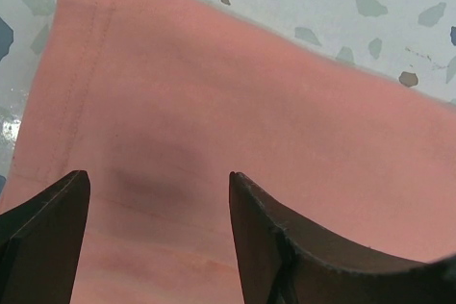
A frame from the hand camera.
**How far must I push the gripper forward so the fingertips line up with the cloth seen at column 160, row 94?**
about 5.2 centimetres

